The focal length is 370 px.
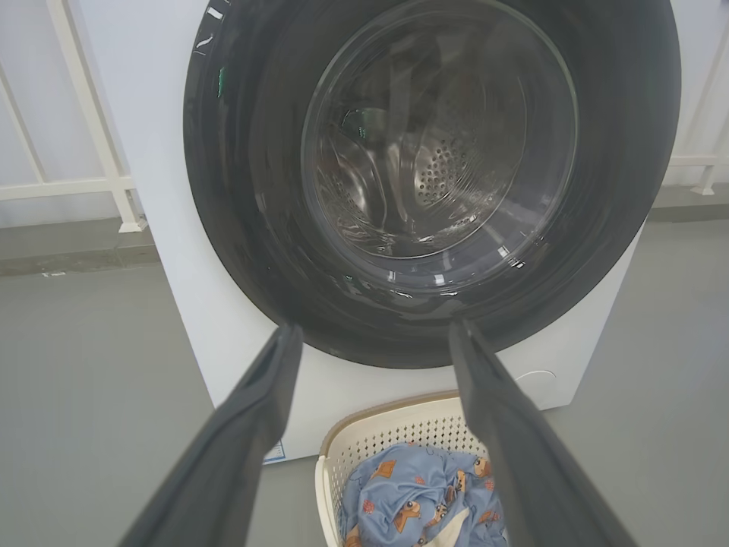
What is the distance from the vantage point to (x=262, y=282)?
38.9cm

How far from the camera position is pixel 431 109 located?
0.403 m

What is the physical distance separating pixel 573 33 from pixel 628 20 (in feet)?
0.146

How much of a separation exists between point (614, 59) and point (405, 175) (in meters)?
0.238

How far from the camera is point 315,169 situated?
380 millimetres

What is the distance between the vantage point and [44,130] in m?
0.849

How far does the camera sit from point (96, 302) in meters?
0.946

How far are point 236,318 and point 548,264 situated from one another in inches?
14.92

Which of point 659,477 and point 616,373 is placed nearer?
point 659,477

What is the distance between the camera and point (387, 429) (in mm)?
545

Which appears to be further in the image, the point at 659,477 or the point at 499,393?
the point at 659,477

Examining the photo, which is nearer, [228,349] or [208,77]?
[208,77]

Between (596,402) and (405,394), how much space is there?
0.401 metres

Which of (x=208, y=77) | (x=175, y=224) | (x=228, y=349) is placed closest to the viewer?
(x=208, y=77)

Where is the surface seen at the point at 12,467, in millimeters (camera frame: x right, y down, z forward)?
(-545, 301, 585)

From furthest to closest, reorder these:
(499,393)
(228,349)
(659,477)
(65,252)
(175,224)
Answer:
(65,252), (659,477), (228,349), (175,224), (499,393)

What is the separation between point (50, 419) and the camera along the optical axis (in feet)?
2.177

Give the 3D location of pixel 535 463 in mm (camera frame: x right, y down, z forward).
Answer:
(37, 41, 80)

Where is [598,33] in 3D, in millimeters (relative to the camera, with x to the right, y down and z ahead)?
(215, -221, 321)

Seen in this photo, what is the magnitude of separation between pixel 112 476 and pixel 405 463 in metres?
0.446

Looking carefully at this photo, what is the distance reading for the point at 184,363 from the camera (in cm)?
77.1

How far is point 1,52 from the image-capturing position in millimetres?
747

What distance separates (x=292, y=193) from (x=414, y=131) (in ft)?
0.514
